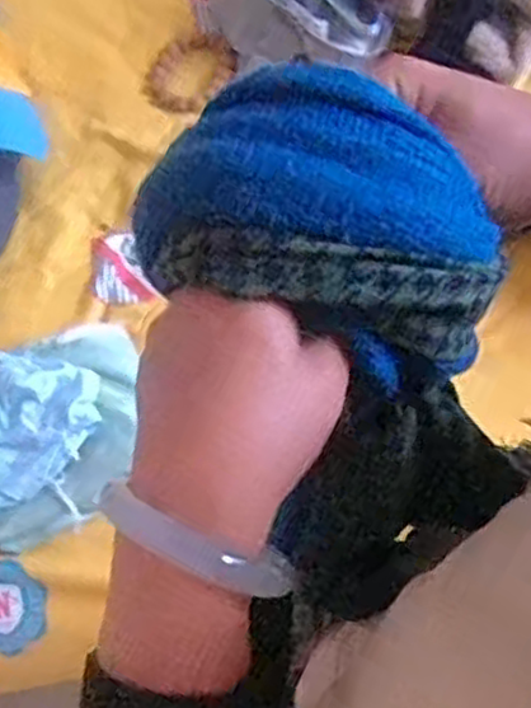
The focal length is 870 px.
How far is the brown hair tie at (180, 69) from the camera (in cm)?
96.6
